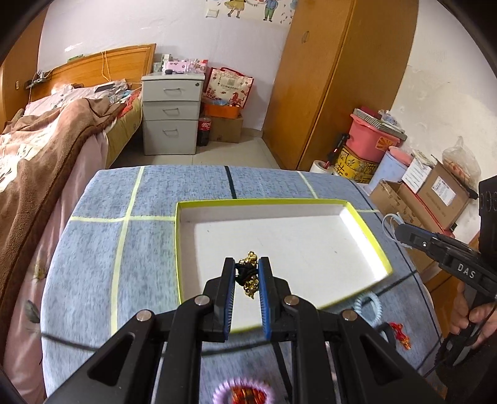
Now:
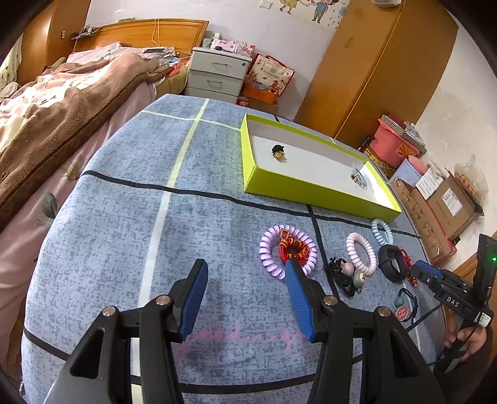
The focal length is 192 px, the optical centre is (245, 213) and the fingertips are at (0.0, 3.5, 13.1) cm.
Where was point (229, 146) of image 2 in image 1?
[165, 260]
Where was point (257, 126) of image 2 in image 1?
[198, 212]
